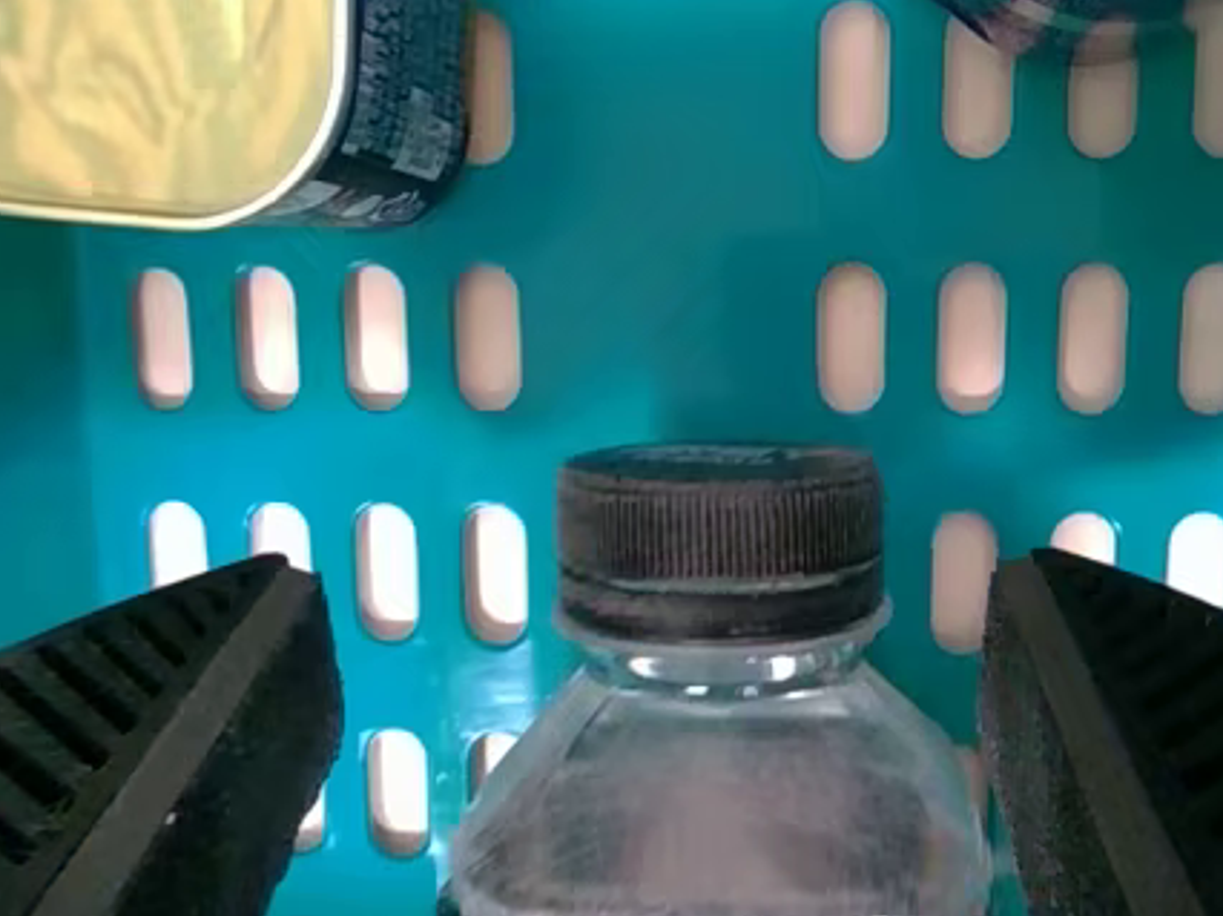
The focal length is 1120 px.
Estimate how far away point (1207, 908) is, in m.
0.07
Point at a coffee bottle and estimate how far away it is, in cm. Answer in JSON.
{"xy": [722, 819], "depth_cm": 11.9}
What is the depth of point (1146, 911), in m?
0.07
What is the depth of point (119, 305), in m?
0.18
